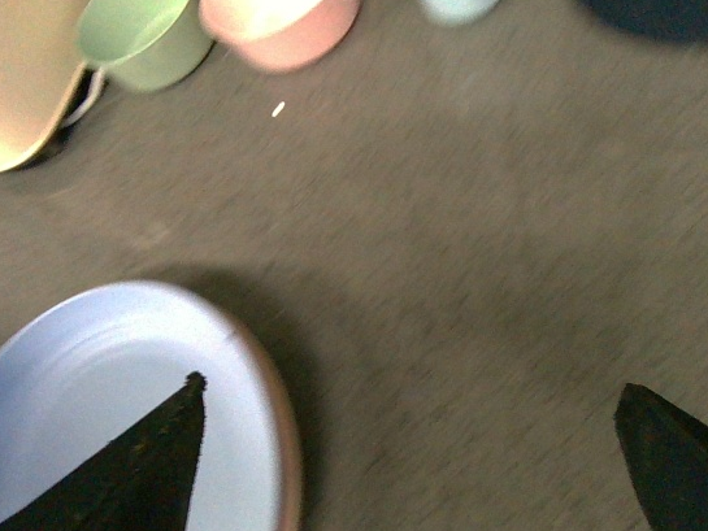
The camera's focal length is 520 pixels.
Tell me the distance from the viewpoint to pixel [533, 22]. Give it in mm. Estimated at 304 mm.
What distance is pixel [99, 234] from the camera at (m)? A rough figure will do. It's roughly 0.38 m from the lens.
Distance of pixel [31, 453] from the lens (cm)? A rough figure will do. It's roughly 29 cm from the lens.
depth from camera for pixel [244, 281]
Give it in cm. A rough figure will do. The camera is 31 cm from pixel [244, 281].
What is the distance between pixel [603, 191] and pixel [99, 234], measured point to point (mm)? Close to 331 mm.
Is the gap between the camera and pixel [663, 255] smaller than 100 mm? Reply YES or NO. NO.
